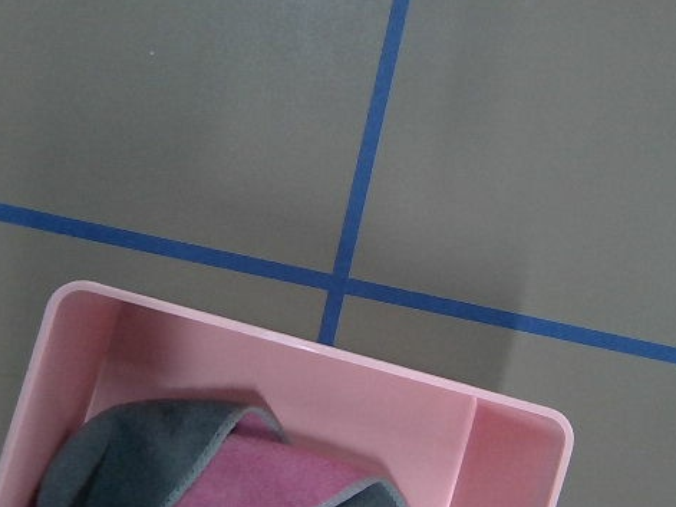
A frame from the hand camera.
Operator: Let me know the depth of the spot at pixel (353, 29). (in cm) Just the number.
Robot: 40.5
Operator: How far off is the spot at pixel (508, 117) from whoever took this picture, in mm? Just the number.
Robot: 416
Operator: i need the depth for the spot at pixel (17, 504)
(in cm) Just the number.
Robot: 31.1
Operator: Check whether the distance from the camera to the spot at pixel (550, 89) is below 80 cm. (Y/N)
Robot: Y
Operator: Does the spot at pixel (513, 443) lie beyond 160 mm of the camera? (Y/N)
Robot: Y
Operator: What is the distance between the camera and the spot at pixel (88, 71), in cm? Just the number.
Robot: 38.7
